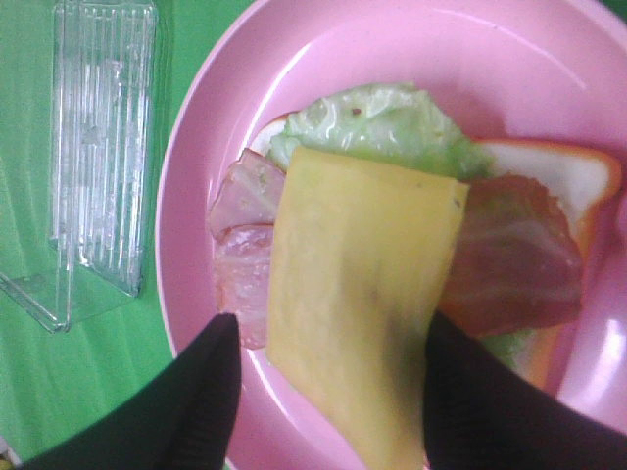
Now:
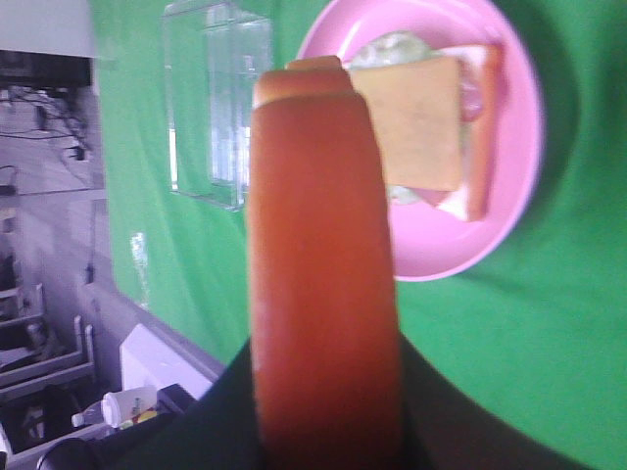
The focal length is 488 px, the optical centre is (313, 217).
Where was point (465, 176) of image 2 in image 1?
hidden
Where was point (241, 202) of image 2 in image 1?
[71, 311]
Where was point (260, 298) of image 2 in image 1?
moved
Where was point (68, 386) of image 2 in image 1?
out of view
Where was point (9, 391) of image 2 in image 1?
out of view
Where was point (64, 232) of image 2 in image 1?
out of view
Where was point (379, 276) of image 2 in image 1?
moved
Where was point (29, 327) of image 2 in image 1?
out of view
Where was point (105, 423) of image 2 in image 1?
out of view
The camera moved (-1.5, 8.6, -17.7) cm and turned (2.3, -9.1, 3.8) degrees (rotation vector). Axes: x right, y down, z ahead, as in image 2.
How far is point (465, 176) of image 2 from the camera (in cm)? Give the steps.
Match in image 1: hidden, so can't triangulate
Depth ~ 30.7 cm
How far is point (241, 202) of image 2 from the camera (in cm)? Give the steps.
Match in image 1: (71, 311)
Lens distortion: small
Corrected for the turn = (71, 311) rotated by (-2.3, 9.1, -3.8) degrees = (166, 338)
Shift in y = 338 - 202 = 136 px
Pixels from centre = 338 - 217 = 121 px
Depth = (focal length * move down - pixels from centre * move ahead) / shift = (488 * 8.6 - 121 * (-17.7)) / 136 = (4196.8 - (-2141.7)) / 136 = 6338.5 / 136 = 46.6 cm
